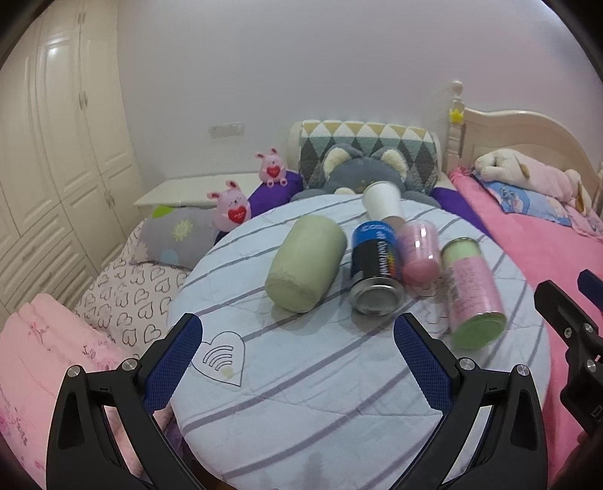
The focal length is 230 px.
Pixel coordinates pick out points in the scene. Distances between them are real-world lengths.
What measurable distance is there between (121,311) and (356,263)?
3.278 ft

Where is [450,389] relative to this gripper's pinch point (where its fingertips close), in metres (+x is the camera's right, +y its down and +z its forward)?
(0.053, 0.014, -0.075)

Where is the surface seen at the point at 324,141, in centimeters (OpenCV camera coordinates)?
(12.4, -48.1, 97.0)

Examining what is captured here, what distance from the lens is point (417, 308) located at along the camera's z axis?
24.2 cm

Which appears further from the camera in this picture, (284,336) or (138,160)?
(138,160)

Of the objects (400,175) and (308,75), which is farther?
(308,75)

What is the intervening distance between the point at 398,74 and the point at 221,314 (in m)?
1.204

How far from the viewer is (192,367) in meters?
0.199

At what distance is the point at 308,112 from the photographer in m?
1.052

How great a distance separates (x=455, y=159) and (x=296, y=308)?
1196 millimetres

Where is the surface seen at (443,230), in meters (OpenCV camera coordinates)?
(0.264, -0.030, 0.358)

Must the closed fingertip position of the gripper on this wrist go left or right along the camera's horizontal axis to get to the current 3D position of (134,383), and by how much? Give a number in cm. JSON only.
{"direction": "left", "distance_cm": 5.5}

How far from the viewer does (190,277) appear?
1.043 ft

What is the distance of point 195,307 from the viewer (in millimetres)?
265

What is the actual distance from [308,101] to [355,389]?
120.5cm

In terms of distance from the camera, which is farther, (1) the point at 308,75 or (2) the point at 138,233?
(2) the point at 138,233

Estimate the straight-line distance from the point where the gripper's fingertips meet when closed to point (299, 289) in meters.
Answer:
0.099

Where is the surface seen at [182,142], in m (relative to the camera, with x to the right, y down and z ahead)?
(-0.761, -0.701, 1.308)

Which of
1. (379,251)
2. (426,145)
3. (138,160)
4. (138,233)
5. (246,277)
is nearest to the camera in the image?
(379,251)

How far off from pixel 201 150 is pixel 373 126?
1056 mm

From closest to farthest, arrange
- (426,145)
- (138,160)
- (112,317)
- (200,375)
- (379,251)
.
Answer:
1. (200,375)
2. (379,251)
3. (112,317)
4. (426,145)
5. (138,160)

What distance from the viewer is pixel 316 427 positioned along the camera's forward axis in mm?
151

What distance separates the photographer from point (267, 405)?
0.556ft

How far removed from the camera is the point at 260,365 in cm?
20.4

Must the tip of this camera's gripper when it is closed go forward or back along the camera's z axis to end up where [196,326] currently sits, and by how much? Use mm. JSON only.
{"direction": "back", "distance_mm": 28}

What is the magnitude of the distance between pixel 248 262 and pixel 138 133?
174.2 centimetres

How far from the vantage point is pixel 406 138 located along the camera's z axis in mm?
893
